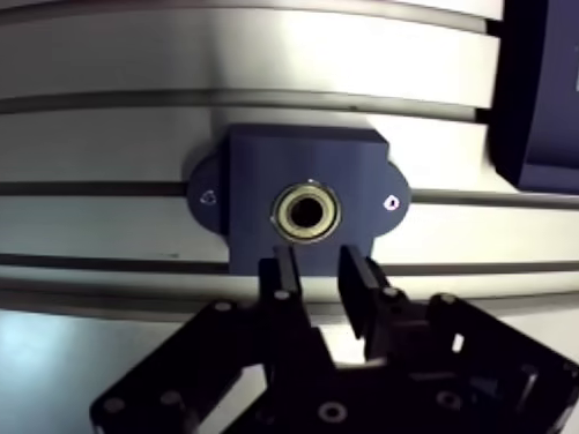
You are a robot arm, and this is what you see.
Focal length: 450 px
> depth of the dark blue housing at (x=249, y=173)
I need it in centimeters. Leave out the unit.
20.4
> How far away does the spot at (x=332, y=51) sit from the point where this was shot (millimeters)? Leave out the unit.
205
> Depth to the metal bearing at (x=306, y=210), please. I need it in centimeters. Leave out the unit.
21.6
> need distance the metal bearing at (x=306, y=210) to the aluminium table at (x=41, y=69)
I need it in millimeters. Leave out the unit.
154
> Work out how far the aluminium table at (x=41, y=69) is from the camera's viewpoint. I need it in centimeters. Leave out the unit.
19.2
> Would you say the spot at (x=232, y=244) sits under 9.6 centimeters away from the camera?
No.
